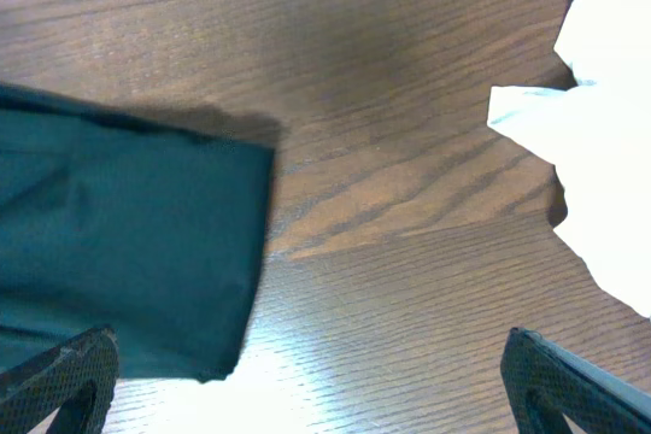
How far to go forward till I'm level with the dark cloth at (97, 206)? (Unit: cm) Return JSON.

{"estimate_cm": 16.3}

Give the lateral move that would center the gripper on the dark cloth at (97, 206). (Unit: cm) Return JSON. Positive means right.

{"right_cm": -14.1}

